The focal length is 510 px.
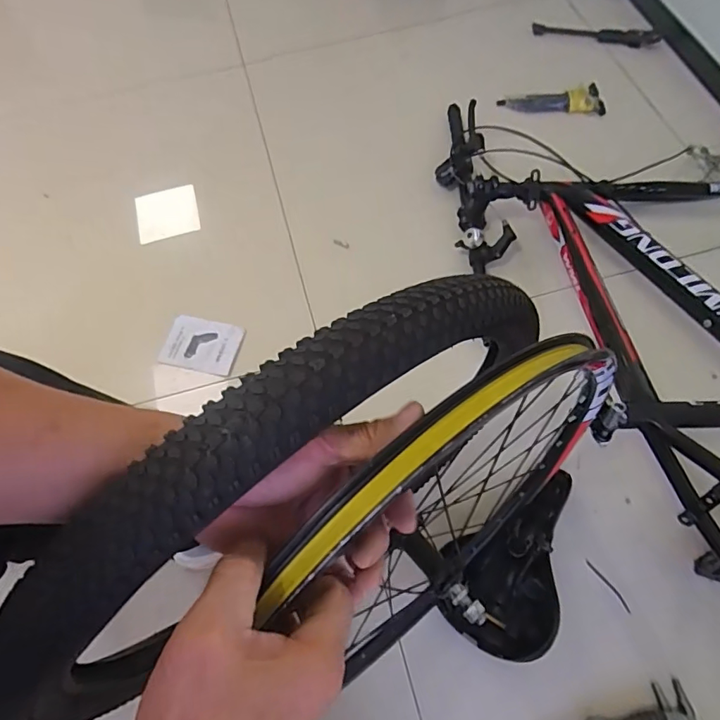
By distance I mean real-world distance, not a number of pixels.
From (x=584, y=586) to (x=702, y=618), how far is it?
0.507 feet

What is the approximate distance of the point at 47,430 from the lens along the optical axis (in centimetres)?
26.0

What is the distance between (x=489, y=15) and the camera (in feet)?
3.721

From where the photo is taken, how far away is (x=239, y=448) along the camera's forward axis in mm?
237

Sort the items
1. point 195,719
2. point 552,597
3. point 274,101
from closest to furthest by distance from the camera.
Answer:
point 195,719 → point 552,597 → point 274,101

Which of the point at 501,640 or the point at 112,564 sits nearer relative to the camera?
the point at 112,564

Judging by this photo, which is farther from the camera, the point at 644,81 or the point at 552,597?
the point at 644,81

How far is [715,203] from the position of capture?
0.902 metres

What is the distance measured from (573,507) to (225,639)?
0.610 meters

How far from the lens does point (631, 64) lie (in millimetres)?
1044

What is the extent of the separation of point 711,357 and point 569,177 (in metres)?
0.355

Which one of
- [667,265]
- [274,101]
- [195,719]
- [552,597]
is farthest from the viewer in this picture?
[274,101]

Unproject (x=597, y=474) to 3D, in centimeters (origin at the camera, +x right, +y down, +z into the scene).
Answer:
(33.9, 16.4, 73.0)

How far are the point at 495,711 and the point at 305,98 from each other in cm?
130.7

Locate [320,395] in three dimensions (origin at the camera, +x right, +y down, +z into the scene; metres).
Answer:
(-0.019, 0.017, 0.245)

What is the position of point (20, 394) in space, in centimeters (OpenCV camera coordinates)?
(-17.5, 1.8, 26.3)

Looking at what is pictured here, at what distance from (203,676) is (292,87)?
4.345 ft

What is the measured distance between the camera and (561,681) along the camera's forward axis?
615mm

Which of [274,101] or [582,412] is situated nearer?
[582,412]

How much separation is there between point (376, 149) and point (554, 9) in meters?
0.498

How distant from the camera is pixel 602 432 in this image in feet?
1.853

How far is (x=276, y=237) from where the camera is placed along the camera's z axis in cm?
161.6

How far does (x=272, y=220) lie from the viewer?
61.56 inches
